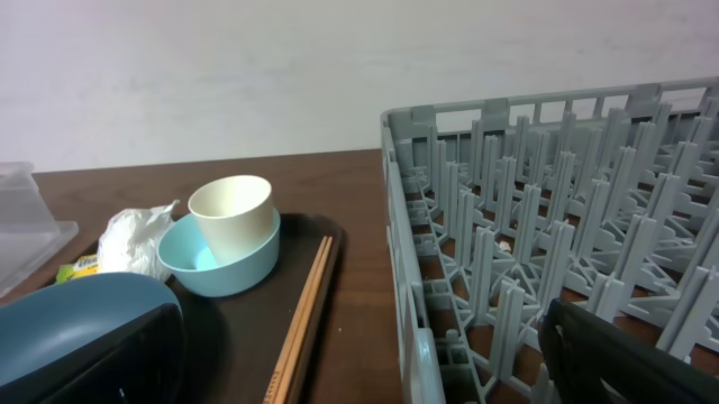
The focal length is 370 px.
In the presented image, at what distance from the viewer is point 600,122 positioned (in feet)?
1.545

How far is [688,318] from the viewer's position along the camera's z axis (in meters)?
0.205

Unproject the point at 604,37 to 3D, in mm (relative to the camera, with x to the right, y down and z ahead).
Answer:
(353, -231, 512)

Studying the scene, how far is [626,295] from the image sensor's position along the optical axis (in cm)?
26.7

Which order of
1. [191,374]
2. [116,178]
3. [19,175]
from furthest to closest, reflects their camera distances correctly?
[116,178], [19,175], [191,374]

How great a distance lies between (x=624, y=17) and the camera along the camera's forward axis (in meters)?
0.499

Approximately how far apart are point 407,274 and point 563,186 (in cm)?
24.6

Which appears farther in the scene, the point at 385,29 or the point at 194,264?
the point at 385,29

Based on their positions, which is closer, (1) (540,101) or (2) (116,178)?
(1) (540,101)

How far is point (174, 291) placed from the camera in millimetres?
361

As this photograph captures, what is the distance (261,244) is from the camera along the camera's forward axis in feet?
1.106

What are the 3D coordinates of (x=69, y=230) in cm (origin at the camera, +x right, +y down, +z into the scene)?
(-38.1, 4.0, 47.8)

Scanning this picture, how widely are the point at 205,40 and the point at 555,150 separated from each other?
0.535 m

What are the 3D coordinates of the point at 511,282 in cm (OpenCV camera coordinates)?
(13.0, 6.8, 30.3)

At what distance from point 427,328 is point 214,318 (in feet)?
0.738

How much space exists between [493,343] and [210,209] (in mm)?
268

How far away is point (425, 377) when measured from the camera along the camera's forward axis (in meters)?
0.154

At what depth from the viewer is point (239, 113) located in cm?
60.9

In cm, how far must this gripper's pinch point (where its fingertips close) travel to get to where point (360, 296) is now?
24.3

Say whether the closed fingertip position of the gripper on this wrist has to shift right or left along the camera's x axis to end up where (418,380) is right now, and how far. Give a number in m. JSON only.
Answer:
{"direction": "right", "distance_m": 0.028}

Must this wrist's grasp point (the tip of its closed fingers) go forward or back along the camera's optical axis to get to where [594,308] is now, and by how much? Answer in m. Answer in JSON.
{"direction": "forward", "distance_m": 0.110}

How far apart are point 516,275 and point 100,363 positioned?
12.27 inches

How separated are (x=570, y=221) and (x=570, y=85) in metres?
0.267

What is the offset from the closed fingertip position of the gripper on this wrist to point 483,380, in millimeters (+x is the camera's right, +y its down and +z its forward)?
(85, 86, 147)

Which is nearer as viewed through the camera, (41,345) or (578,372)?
(578,372)

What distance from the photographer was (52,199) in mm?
585

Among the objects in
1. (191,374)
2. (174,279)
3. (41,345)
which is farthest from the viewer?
(174,279)
